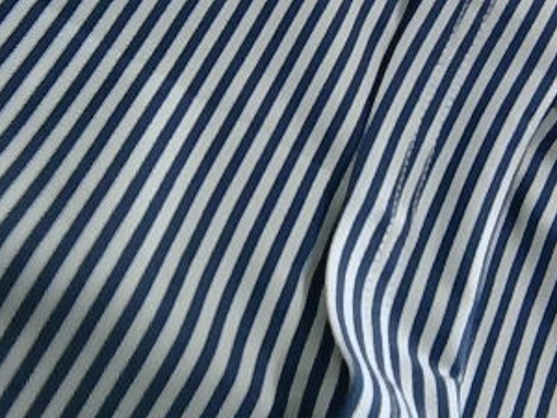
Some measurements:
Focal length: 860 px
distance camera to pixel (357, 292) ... 210 millimeters
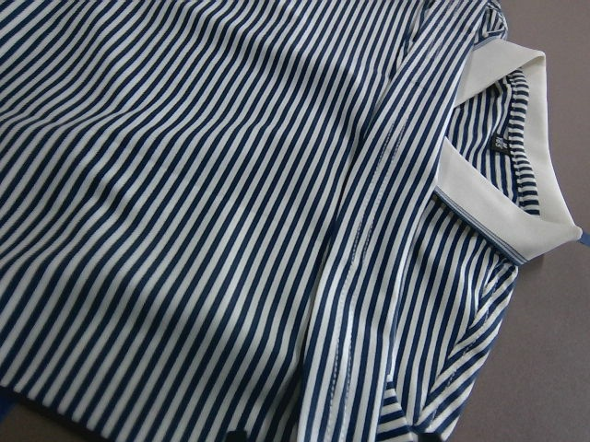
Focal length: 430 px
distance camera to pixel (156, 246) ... 201 millimeters
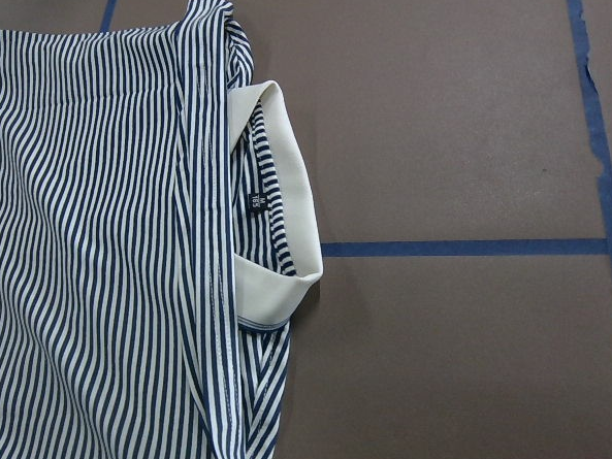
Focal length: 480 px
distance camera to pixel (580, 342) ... 266 millimeters
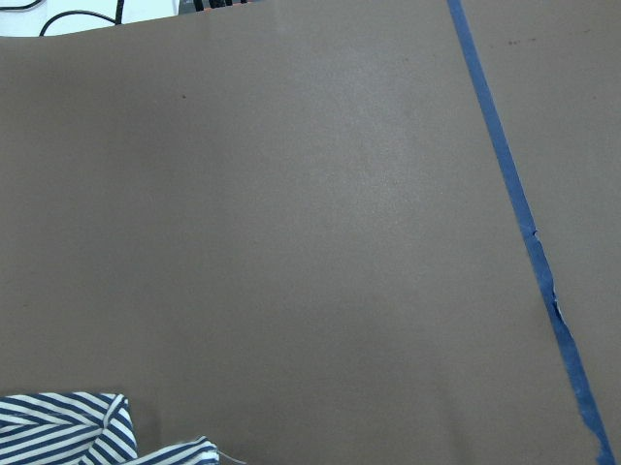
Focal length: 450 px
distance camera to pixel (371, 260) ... 288 millimeters
